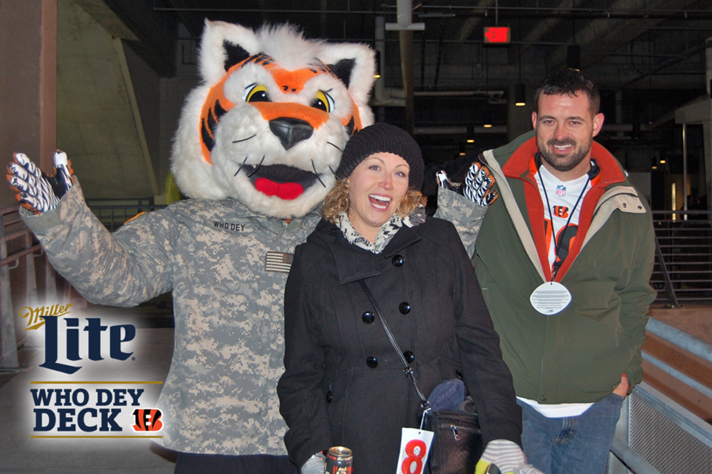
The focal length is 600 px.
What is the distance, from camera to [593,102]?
2111 millimetres

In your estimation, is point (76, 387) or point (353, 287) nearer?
point (353, 287)

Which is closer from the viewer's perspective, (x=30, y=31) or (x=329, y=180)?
(x=329, y=180)

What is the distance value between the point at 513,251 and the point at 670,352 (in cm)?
587

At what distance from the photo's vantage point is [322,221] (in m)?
1.77

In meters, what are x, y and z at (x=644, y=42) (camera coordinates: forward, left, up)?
(14.14, -6.75, 4.55)

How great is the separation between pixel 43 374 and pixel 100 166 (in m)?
8.56

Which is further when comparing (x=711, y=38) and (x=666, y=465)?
(x=711, y=38)

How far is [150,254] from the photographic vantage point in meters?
1.79

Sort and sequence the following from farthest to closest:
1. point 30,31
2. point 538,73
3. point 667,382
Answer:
point 538,73 > point 667,382 > point 30,31

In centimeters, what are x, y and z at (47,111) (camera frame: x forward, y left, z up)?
(569, 291, 118)

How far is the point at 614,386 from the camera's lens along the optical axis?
210 cm

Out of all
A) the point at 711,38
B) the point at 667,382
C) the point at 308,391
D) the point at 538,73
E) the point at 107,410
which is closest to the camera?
the point at 308,391

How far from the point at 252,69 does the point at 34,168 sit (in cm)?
81

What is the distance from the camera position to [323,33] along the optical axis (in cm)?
1234

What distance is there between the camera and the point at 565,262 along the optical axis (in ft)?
6.73

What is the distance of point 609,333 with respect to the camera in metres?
2.08

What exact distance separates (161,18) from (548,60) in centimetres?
895

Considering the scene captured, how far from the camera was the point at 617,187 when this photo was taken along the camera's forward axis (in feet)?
6.86

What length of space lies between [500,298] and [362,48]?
1.03 metres

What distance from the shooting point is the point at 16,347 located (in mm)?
4867

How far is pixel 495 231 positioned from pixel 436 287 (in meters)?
0.59

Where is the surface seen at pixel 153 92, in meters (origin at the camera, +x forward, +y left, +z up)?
(13.31, 4.47, 3.19)
